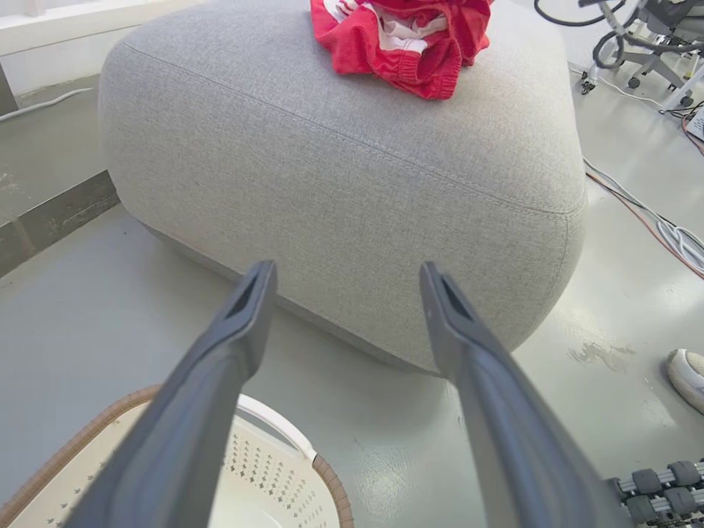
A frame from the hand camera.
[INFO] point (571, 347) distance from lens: 637mm
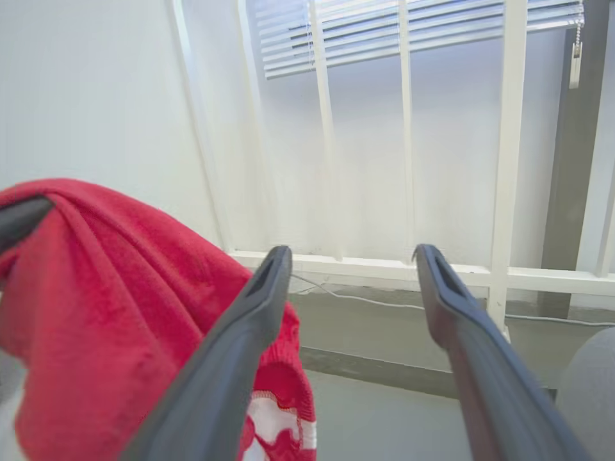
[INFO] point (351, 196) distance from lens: 1037mm
